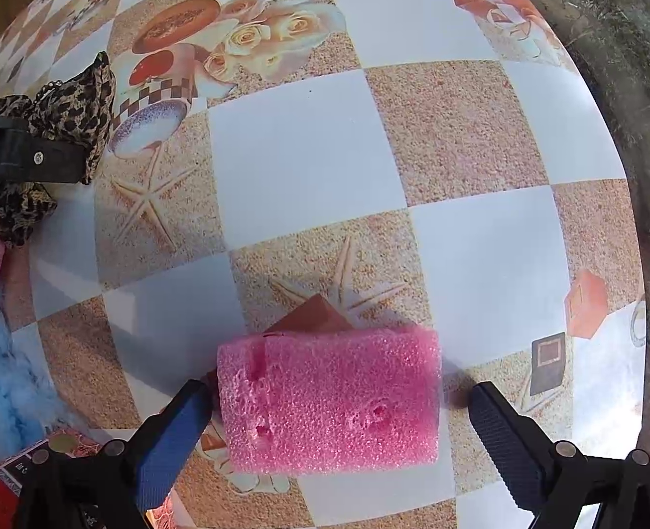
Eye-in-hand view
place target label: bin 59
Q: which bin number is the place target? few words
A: bin 59
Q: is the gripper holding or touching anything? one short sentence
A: It doesn't seem to be gripping anything yet, but the pink block is between its fingers.
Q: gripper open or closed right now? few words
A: it's open
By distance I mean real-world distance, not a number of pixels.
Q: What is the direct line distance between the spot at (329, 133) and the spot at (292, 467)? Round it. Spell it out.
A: Thirteen centimetres
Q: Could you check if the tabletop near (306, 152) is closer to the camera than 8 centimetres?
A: Nope
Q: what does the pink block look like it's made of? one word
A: foam
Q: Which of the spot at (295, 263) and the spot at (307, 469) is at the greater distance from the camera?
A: The spot at (295, 263)
